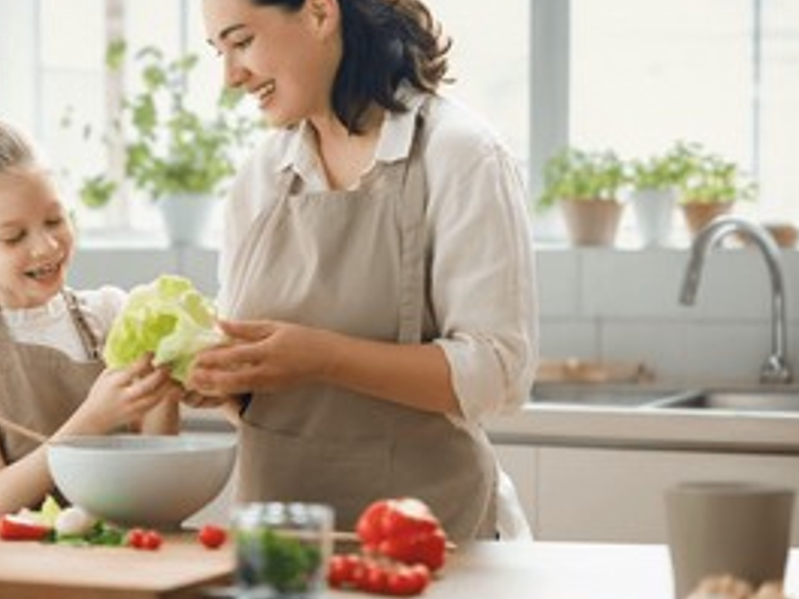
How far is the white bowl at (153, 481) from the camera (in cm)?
434.6
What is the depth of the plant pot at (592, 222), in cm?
804.6
